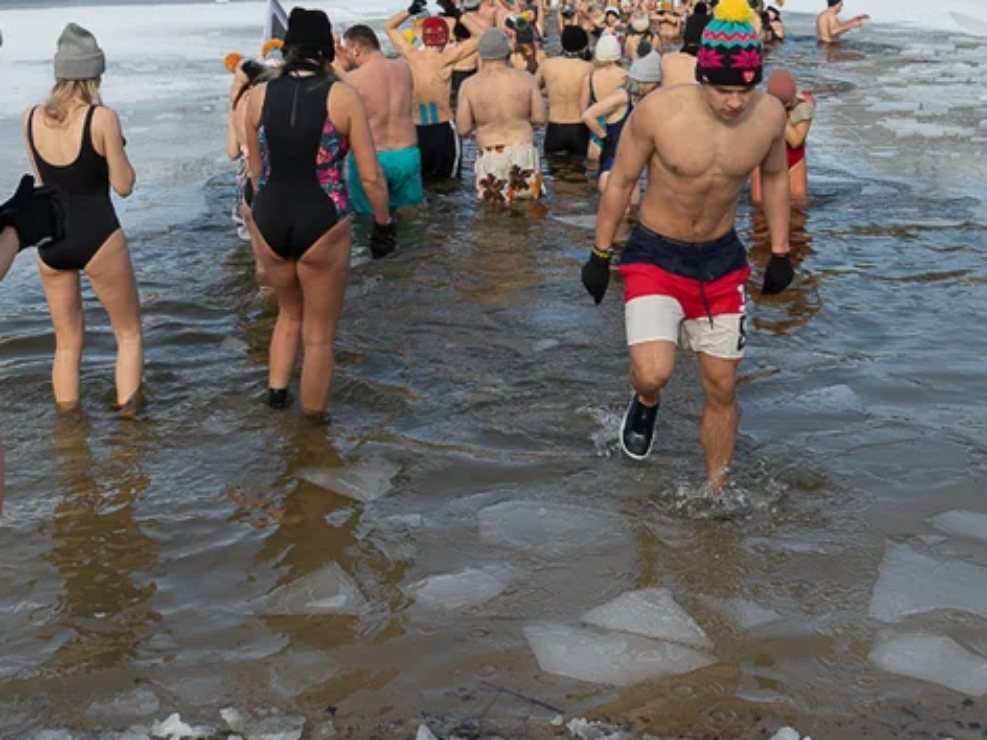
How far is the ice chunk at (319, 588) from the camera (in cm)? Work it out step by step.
Endpoints: (267, 601), (363, 599)
Physical size ~ 32.5 cm
Size in pixels = sqrt((363 - 267)**2 + (601 - 599)**2) = 96 px
Focal length ~ 1290 px
Distance from the camera = focal length * physical size / size in pixels = 1290 * 32.5 / 96 = 436.7 cm
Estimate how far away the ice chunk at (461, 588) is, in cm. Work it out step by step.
Endpoints: (415, 599), (509, 578)
Physical size ~ 32.6 cm
Size in pixels = sqrt((509 - 415)**2 + (599 - 578)**2) = 96 px
Distance from the camera = focal length * physical size / size in pixels = 1290 * 32.6 / 96 = 438.1 cm
